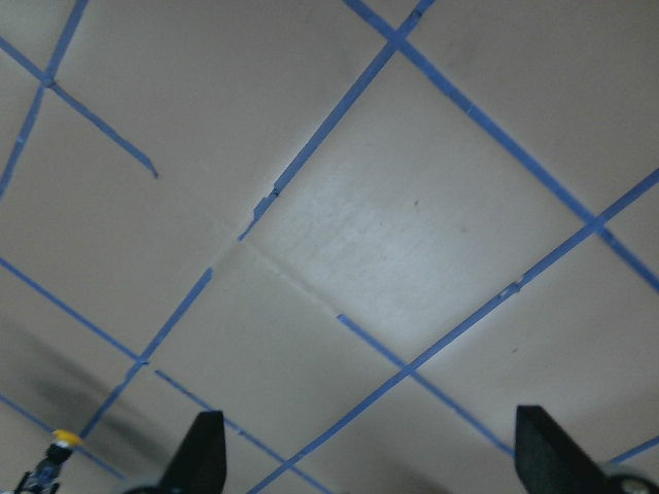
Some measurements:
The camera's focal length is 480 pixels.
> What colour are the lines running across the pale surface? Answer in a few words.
Blue.
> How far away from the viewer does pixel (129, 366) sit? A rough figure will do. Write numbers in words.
Sixty-five centimetres.
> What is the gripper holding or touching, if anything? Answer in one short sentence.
The gripper isn't holding anything.
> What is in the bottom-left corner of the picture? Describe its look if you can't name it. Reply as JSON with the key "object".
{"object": "dark object with a yellow-orange tip"}
